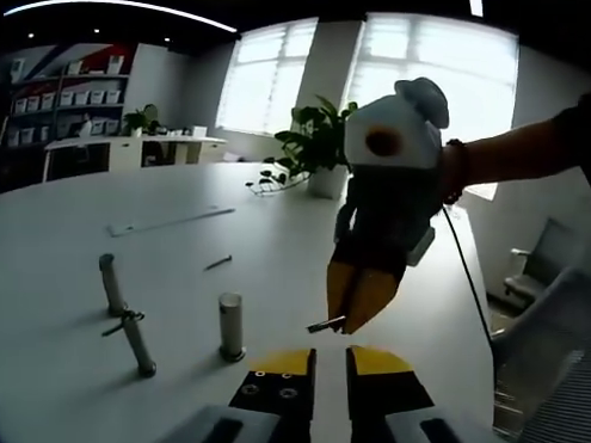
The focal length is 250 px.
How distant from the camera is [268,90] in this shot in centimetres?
332.6

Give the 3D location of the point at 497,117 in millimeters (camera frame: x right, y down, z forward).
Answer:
(1845, -1032, 1664)

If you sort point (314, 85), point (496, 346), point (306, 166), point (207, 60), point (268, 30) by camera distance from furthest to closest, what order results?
1. point (207, 60)
2. point (268, 30)
3. point (314, 85)
4. point (306, 166)
5. point (496, 346)

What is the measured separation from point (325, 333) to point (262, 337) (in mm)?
70

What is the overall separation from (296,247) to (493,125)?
2408 millimetres

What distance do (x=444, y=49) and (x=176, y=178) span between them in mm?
2715

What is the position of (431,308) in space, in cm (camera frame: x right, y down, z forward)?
(20.5, 13.2, 32.7)

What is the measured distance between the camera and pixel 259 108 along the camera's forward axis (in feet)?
11.338

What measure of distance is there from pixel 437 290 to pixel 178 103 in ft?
18.995

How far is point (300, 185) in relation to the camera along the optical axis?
1.024 m

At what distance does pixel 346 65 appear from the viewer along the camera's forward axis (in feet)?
7.961

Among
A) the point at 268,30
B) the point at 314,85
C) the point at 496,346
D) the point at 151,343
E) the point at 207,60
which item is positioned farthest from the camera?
the point at 207,60

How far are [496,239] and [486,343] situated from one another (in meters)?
2.211

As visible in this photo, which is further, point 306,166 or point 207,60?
point 207,60

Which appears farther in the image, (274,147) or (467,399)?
(274,147)

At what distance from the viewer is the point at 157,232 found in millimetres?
407

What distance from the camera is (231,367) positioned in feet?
0.633

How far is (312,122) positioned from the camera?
2.844 ft

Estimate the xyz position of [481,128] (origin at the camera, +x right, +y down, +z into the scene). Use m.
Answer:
(1.707, -0.920, 1.783)

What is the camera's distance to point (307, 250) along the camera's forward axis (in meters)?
0.456

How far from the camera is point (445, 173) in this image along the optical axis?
20.3 cm

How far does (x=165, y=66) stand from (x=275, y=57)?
268.5 centimetres

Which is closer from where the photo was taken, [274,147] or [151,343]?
[151,343]
